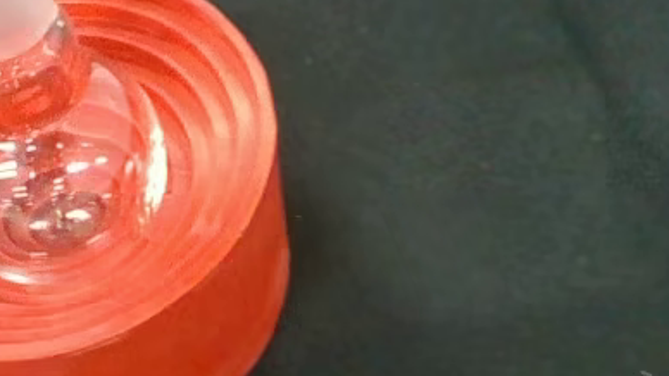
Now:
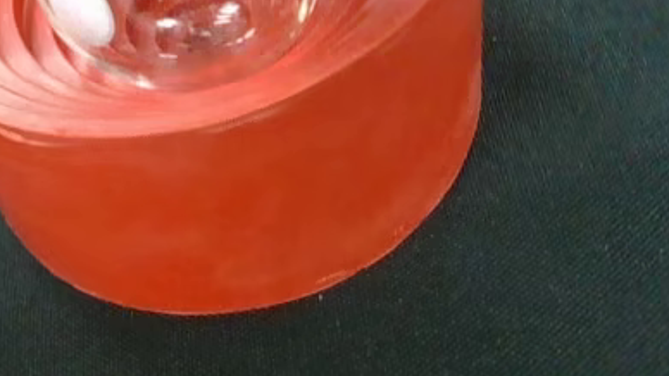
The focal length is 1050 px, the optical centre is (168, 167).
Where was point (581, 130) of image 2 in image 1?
[364, 298]
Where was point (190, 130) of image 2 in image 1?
[56, 355]
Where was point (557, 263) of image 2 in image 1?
out of view
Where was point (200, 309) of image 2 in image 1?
out of view
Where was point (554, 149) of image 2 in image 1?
[343, 314]
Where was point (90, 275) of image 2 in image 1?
out of view
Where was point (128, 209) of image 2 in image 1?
out of view
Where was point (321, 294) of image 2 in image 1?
out of view
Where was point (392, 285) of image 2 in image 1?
out of view
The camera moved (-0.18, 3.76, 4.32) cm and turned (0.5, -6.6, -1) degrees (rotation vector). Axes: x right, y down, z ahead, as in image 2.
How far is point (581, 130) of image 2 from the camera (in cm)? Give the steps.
In image 1: (364, 298)
Lens distortion: small
Corrected for the turn = (364, 298) rotated by (-0.5, 6.6, 1) degrees = (490, 316)
Shift in y = 316 - 130 = 186 px
Pixels from centre = 316 - 167 = 149 px
Depth = (focal length * move down - pixels from centre * move ahead) / shift = (1050 * 3.76 - 149 * 4.32) / 186 = (3948 - 643.68) / 186 = 3304.32 / 186 = 17.8 cm
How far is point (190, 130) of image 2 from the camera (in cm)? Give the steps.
In image 1: (56, 355)
Lens distortion: small
Corrected for the turn = (56, 355) rotated by (-0.5, 6.6, 1) degrees = (174, 362)
Shift in y = 362 - 130 = 232 px
Pixels from centre = 362 - 167 = 195 px
Depth = (focal length * move down - pixels from centre * move ahead) / shift = (1050 * 3.76 - 195 * 4.32) / 232 = (3948 - 842.4) / 232 = 3105.6 / 232 = 13.4 cm
